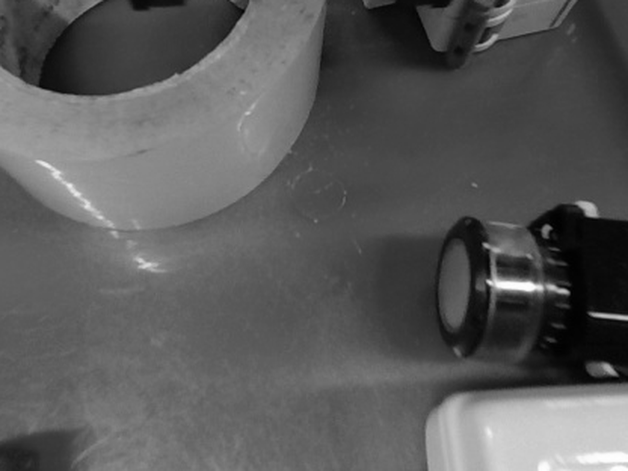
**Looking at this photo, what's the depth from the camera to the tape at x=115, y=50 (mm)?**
Approximately 191 millimeters.

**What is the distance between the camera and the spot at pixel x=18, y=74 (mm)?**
Depth: 166 millimeters.

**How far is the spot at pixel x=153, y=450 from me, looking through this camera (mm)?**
150 millimeters from the camera.

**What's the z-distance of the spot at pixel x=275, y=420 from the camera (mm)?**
154 millimeters from the camera.

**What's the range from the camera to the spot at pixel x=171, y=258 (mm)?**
About 167 millimeters.

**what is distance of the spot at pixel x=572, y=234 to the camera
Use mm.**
It's roughly 143 millimeters from the lens.

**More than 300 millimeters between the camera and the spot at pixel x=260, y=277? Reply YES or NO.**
NO

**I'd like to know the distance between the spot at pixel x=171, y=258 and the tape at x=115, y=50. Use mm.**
79 millimeters or so.

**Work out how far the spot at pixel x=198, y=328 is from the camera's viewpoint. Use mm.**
Roughly 161 millimeters.

